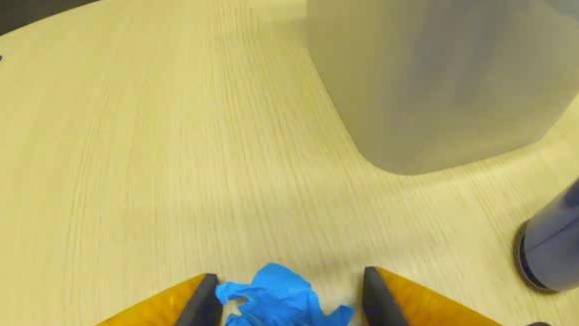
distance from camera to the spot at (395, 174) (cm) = 20.2
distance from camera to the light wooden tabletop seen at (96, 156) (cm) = 21.3
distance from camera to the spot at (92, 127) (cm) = 23.0
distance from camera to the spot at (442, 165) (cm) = 19.4
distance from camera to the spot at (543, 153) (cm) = 21.2
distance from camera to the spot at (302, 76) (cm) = 26.1
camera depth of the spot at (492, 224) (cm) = 18.1
